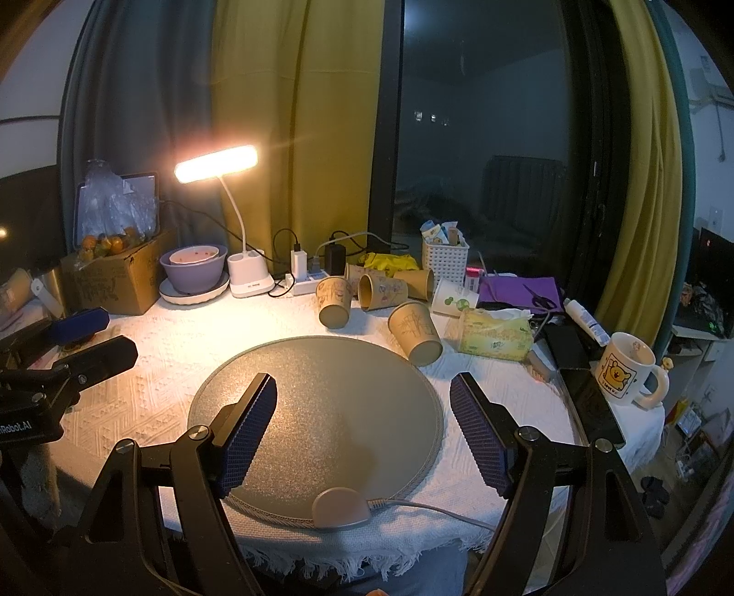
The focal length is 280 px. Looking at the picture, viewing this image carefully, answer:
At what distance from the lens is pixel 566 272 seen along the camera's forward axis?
93.3 centimetres

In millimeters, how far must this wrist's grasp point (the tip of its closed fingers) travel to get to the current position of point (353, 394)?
230

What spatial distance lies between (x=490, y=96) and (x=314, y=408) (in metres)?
0.94

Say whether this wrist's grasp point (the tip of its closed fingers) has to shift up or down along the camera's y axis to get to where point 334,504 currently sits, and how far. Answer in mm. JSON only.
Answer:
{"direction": "down", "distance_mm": 143}

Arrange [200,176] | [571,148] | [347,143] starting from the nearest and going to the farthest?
1. [200,176]
2. [347,143]
3. [571,148]

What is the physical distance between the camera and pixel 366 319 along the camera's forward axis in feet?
1.73

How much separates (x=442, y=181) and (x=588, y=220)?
61.8 centimetres

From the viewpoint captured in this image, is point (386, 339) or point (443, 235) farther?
point (443, 235)

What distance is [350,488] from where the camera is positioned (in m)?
0.22

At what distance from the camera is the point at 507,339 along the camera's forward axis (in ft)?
1.29

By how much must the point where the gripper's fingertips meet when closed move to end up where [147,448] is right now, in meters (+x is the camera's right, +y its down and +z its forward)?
(-0.070, 0.011, -0.068)

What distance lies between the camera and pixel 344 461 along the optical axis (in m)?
0.25

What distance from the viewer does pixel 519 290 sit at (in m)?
0.57

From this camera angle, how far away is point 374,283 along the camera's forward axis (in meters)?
0.52

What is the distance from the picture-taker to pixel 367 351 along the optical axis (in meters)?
0.43

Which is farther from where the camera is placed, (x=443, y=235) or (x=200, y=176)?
(x=443, y=235)

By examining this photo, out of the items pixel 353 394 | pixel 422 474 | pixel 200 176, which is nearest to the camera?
pixel 422 474

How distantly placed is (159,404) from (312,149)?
0.55 metres

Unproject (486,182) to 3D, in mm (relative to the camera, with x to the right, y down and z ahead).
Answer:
(391, -371, 778)

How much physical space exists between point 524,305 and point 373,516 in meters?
0.50

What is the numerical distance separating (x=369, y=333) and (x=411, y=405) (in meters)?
0.18

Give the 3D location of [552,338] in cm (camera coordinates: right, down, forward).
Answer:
(33.3, 6.8, 41.3)

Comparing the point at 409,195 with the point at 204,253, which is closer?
the point at 204,253

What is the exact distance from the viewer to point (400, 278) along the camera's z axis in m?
0.60

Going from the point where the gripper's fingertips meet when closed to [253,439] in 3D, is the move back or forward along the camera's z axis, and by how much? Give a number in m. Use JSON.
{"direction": "back", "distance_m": 0.044}

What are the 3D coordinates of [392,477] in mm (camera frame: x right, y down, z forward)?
(28, 174, 237)

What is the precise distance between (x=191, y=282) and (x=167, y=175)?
304mm
